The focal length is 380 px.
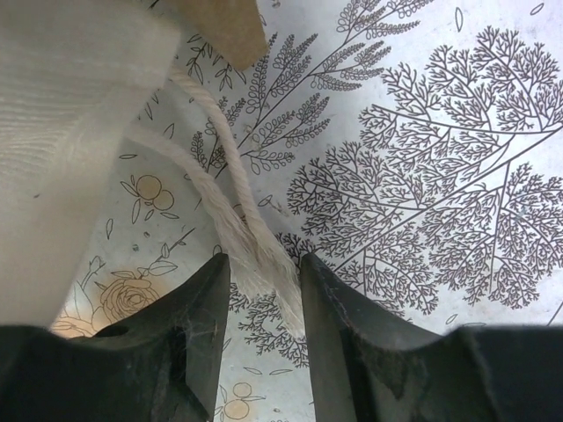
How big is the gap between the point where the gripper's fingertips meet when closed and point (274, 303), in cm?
2.1

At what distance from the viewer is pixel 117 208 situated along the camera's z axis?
0.149 meters

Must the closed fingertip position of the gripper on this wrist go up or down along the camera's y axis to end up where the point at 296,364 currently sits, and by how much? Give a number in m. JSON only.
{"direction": "down", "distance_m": 0.047}

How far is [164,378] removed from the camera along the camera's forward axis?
0.059 m

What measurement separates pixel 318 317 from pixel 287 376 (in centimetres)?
7.5

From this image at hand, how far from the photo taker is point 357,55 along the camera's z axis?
0.443 ft

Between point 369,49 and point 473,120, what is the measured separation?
0.046 metres

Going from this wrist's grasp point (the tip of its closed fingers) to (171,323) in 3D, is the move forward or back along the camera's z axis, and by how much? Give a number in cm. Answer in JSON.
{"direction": "back", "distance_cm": 7.0}

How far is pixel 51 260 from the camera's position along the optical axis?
0.517 ft

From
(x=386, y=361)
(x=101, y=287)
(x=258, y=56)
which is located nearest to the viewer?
(x=386, y=361)

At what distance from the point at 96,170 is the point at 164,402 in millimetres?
112

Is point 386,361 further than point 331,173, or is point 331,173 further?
point 331,173

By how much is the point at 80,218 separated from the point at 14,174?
0.101ft

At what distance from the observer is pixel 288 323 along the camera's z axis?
0.522 feet

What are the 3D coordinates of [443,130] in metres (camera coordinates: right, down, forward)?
(0.059, -0.029, 0.141)

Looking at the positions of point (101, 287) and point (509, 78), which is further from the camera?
point (101, 287)

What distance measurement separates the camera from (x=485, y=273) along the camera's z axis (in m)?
0.153

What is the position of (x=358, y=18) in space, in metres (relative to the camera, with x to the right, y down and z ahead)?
(0.026, -0.066, 0.132)

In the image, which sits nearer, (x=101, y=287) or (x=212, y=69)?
(x=212, y=69)

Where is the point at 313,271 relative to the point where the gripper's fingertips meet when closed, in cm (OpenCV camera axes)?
(1.7, -0.1, -2.8)

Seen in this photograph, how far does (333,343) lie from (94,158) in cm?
11.6

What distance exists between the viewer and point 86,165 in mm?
145

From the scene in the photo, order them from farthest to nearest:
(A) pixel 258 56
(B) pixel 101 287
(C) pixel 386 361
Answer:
(B) pixel 101 287 → (A) pixel 258 56 → (C) pixel 386 361

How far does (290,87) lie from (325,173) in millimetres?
34

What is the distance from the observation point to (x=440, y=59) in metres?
0.135

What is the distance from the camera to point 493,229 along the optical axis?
149mm

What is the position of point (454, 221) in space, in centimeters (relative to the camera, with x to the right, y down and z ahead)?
(6.6, 0.4, 14.8)
